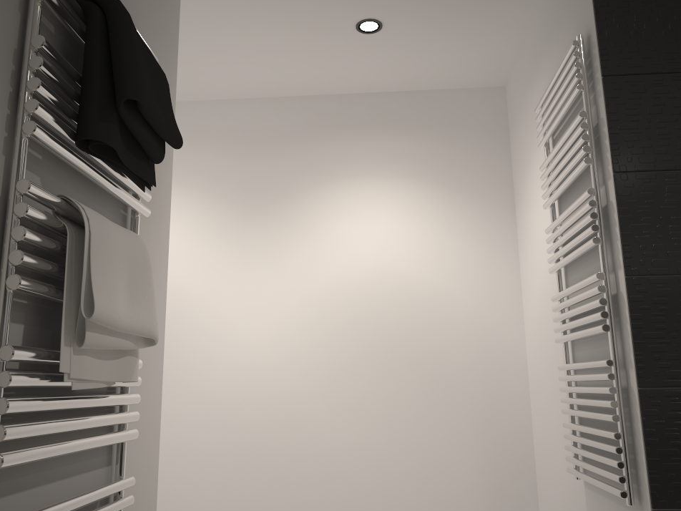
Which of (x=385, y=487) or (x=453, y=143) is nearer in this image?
(x=385, y=487)

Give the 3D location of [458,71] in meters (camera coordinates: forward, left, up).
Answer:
(2.88, -0.54, 0.84)

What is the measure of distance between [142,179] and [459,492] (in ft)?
6.70

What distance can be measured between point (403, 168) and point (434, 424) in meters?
1.16

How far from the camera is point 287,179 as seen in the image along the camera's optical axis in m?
3.01

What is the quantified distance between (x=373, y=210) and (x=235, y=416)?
1.12m

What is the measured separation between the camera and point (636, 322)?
1.62m

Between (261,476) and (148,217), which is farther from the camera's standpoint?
(261,476)

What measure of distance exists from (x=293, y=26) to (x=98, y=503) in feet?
6.24

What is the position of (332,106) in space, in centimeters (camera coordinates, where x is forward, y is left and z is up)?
(307, 4, 72)

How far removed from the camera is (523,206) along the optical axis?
274cm

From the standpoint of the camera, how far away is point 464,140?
2991mm

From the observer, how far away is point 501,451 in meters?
2.71

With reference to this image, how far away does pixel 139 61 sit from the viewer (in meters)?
1.07

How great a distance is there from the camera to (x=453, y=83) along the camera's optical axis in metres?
2.99

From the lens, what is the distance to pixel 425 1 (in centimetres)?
234

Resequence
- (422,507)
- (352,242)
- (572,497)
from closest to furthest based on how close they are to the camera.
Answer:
1. (572,497)
2. (422,507)
3. (352,242)

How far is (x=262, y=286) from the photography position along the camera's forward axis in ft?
9.56

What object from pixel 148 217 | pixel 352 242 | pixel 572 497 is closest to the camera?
pixel 148 217

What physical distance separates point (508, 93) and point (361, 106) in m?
0.69

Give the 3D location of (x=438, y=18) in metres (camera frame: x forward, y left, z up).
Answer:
(2.46, -0.38, 0.92)

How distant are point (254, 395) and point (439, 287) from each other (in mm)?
956

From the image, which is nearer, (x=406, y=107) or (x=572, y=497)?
(x=572, y=497)
